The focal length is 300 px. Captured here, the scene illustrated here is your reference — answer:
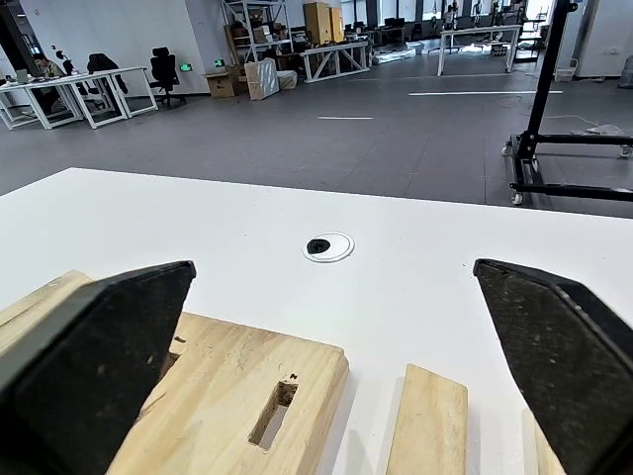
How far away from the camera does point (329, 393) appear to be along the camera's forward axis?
0.590 ft

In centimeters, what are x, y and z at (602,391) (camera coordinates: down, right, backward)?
(2.6, 5.1, -5.5)

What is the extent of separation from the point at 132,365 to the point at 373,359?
0.178 metres

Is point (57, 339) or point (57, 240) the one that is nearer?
point (57, 339)

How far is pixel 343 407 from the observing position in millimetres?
194

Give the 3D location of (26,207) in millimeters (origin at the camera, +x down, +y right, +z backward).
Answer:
(-82, -540, -537)

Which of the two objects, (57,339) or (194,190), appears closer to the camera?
(57,339)

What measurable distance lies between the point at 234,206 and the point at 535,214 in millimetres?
391

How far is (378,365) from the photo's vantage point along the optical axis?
0.215 meters

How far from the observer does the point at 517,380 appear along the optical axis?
0.077 meters

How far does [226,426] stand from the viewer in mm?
167

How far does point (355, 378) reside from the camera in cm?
20.9

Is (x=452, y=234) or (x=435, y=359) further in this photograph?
(x=452, y=234)

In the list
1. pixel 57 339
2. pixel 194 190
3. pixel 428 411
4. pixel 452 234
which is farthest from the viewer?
pixel 194 190

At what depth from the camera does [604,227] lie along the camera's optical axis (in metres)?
0.313

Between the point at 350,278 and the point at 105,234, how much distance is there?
1.208ft

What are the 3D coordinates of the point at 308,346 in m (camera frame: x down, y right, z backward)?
(0.064, -0.012, -0.203)

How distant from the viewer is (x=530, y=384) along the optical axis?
2.84 inches

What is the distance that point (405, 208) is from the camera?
0.388 metres

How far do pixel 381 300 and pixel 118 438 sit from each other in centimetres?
22.2

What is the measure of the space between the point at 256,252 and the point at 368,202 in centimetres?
16.8

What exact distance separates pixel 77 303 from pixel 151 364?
0.95 inches

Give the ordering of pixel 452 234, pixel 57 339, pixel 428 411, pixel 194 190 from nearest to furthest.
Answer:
pixel 57 339 < pixel 428 411 < pixel 452 234 < pixel 194 190
